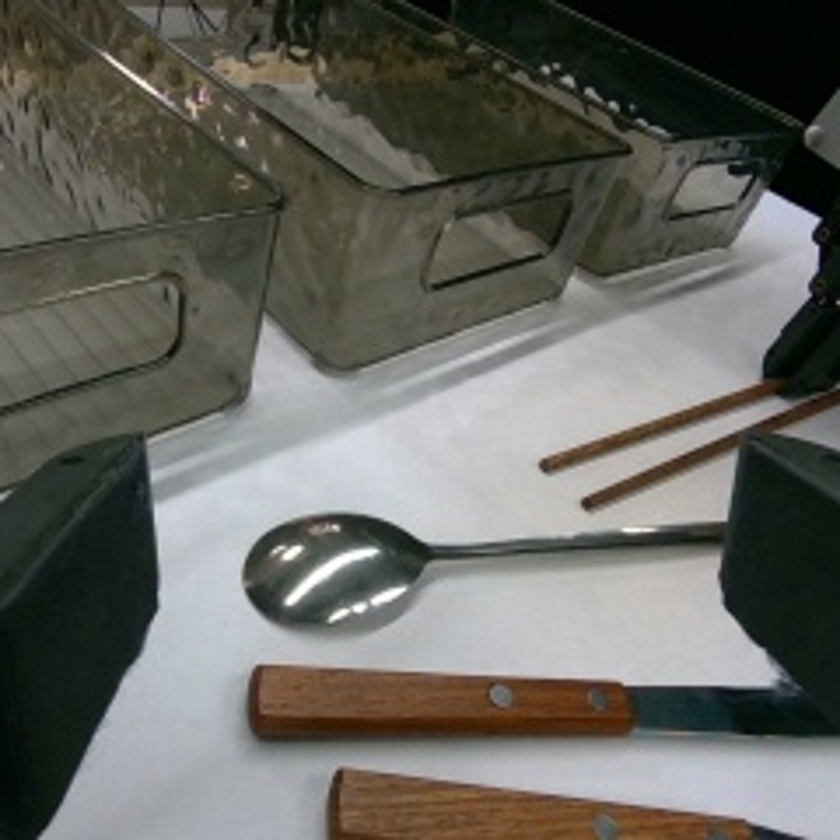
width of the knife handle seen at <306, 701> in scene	13 mm
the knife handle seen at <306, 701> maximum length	97 mm
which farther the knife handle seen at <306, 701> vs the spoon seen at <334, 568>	the spoon
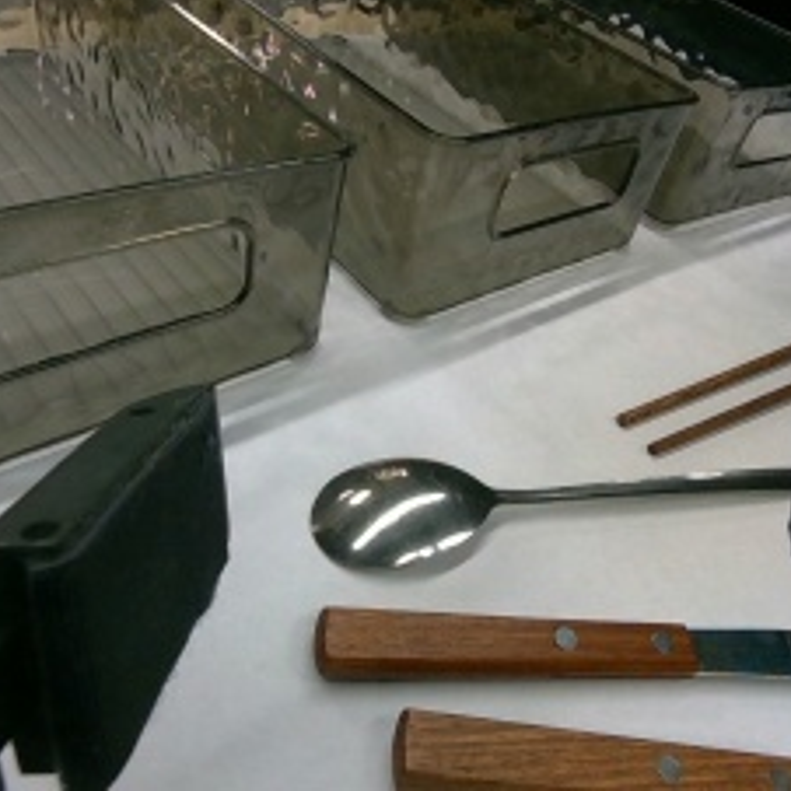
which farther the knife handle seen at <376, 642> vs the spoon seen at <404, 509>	the spoon
